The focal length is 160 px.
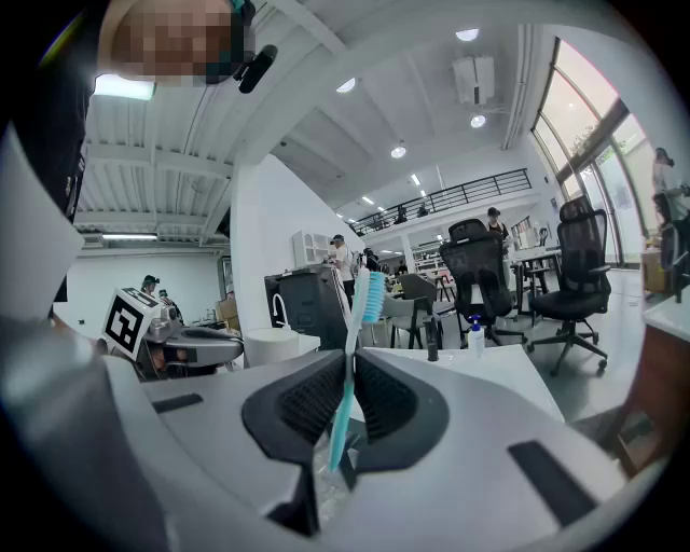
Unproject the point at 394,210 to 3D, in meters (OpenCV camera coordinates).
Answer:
(1.953, -2.683, 6.700)

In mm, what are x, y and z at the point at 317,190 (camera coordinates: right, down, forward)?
(-1410, -3680, 6773)

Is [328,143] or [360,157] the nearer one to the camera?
[328,143]

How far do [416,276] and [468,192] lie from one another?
565.0 centimetres

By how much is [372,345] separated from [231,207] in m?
2.296

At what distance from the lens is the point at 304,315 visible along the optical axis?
1.491m

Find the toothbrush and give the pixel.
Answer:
(360, 303)

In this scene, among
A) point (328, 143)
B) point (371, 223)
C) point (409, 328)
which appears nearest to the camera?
point (409, 328)

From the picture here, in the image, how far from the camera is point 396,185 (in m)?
6.272

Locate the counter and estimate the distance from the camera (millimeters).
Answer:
(485,373), 395 millimeters

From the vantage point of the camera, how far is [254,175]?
152.7 cm

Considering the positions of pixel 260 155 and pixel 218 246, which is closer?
pixel 260 155

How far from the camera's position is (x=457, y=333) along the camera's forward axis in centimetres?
171.8

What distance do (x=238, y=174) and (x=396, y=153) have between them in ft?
18.076

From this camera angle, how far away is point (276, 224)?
9.235 ft

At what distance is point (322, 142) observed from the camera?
491.3 centimetres

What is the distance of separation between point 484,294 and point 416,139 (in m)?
6.579

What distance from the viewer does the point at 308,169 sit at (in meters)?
5.958

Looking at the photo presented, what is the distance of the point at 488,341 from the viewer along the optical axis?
1.246 meters
